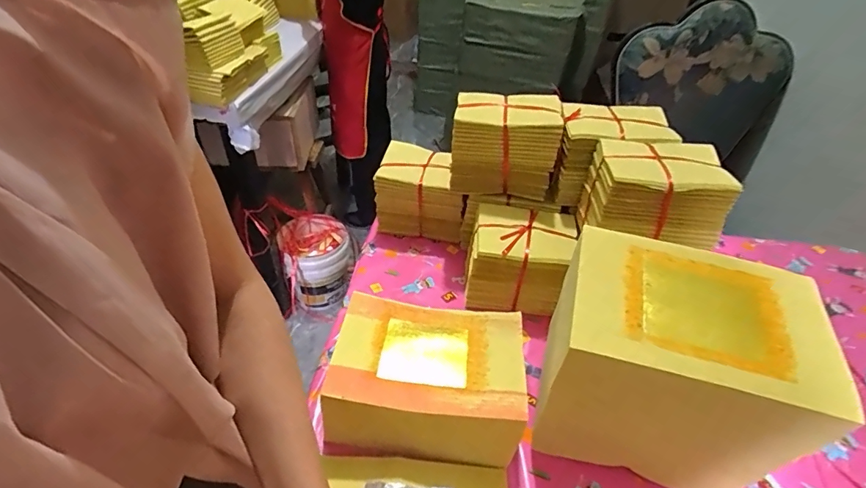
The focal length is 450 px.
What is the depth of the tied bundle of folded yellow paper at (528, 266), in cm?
74.6
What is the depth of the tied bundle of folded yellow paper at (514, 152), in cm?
75.8
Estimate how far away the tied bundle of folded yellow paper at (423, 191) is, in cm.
87.8
